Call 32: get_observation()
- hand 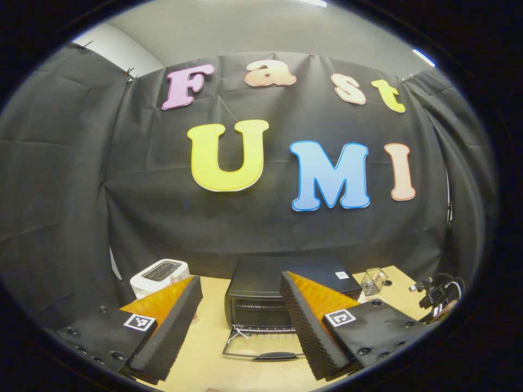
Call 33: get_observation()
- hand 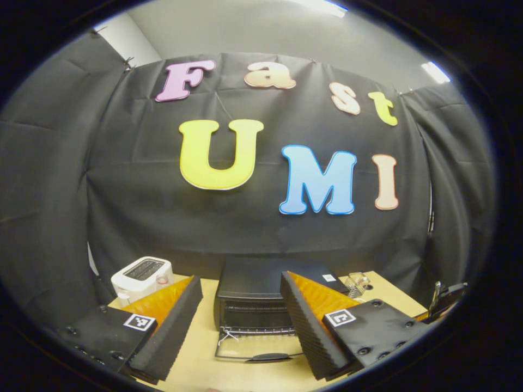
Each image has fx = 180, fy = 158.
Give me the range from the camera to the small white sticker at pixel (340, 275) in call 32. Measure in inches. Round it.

Around 16 inches

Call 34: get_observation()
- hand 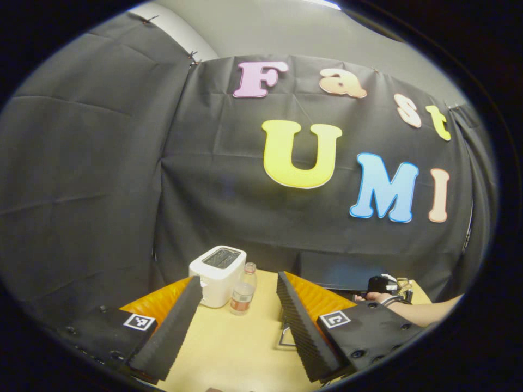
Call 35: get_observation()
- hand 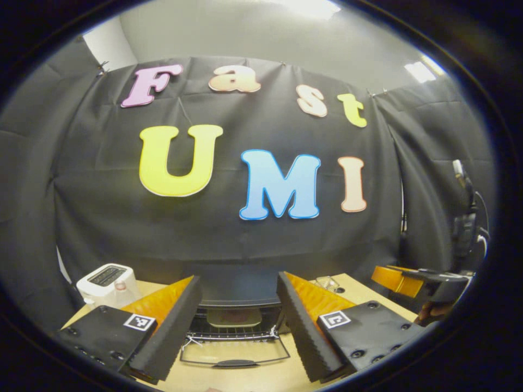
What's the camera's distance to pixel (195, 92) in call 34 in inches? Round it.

Around 32 inches

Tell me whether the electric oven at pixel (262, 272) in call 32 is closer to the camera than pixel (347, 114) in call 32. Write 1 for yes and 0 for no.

1

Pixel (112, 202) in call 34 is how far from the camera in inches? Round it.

Around 20 inches

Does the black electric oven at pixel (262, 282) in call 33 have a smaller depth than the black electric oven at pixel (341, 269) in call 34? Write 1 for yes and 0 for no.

1

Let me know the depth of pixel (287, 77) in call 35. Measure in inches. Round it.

Around 30 inches

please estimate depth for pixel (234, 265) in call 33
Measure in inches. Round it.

Around 20 inches

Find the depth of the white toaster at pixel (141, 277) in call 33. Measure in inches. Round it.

Around 15 inches

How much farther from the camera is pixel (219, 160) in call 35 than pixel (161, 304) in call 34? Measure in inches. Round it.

23 inches

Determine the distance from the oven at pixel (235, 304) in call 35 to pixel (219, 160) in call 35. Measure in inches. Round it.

Around 23 inches

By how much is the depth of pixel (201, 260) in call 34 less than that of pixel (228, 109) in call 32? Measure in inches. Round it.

8 inches

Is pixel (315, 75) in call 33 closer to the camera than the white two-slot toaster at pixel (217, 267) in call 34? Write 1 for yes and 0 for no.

0

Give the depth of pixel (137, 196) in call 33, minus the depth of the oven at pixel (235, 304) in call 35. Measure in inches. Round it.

12 inches

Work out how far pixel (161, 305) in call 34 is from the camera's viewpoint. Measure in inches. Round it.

Around 3 inches

